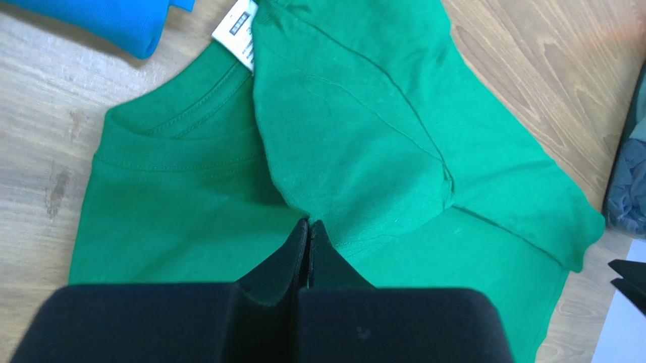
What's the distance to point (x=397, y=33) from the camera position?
9.6 inches
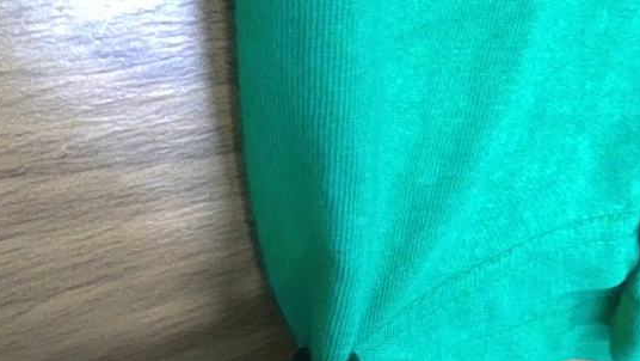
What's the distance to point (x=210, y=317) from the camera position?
5.3 inches
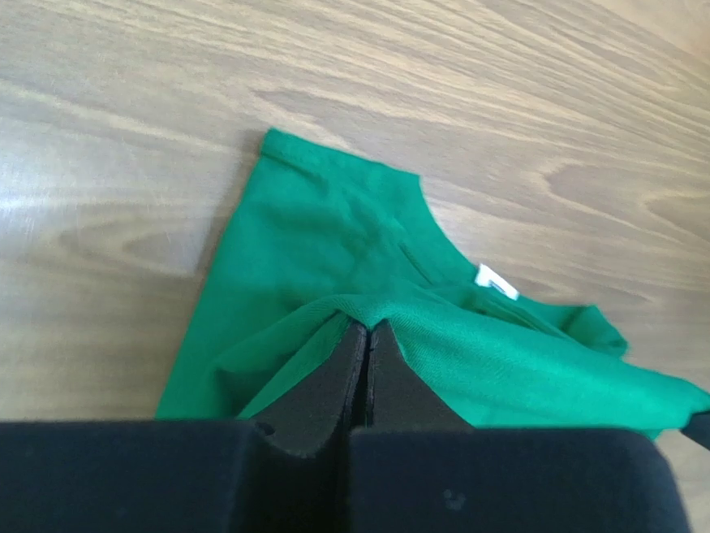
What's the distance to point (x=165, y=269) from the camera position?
9.1 inches
